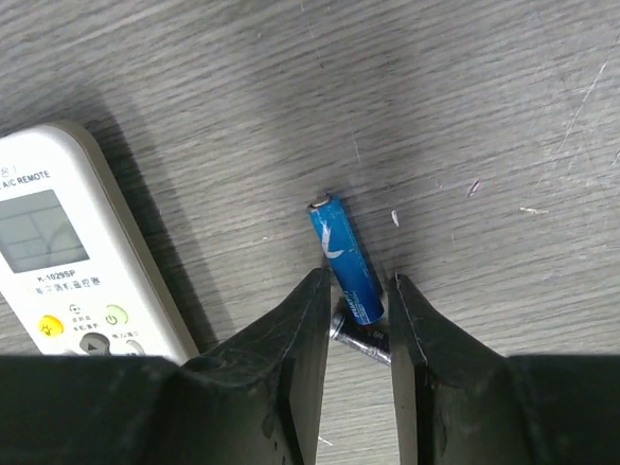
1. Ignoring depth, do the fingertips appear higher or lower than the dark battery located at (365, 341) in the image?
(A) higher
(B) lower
A
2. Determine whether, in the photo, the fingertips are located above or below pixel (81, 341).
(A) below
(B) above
B
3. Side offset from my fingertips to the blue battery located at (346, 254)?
0.3 cm to the left
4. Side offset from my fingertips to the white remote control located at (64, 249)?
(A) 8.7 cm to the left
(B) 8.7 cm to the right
A
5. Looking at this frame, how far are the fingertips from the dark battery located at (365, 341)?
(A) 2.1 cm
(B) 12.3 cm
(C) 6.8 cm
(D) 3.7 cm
A
